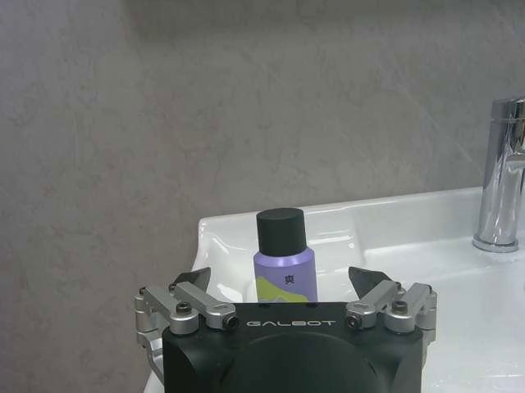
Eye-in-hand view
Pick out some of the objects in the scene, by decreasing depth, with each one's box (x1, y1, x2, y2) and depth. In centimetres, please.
chrome faucet: [473, 97, 525, 252]; 39.2 cm
white ceramic sink: [194, 188, 525, 393]; 31.9 cm

